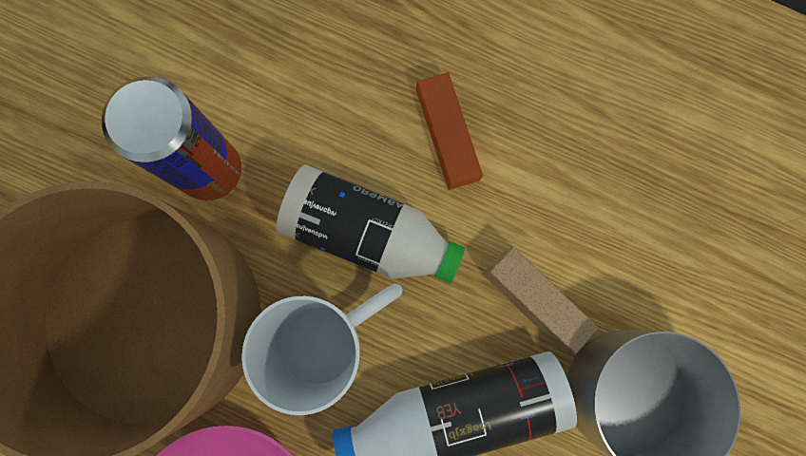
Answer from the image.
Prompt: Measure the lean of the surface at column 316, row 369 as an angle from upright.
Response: 90 deg.

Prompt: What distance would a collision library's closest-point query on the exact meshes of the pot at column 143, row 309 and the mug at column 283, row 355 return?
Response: 1 cm.

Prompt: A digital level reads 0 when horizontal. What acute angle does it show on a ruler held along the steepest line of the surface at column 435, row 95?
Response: 0 deg.

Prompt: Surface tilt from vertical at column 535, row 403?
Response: 88 deg.

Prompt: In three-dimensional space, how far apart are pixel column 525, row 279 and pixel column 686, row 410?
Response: 17 cm.

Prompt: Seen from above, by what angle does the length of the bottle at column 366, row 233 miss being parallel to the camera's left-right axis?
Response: 22 deg.

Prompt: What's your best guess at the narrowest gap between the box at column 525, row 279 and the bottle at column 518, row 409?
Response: 1 cm.

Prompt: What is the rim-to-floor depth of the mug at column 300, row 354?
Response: 10 cm.

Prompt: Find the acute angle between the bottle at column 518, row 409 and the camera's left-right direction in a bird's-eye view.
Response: 15 deg.

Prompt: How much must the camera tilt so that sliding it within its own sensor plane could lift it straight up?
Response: 82 deg.

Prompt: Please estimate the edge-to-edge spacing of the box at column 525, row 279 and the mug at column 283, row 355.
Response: 7 cm.

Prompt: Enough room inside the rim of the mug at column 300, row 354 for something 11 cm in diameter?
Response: No.

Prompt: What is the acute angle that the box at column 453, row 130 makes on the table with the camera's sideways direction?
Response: 73 deg.

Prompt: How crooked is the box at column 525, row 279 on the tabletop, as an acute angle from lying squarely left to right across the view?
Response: 44 deg.

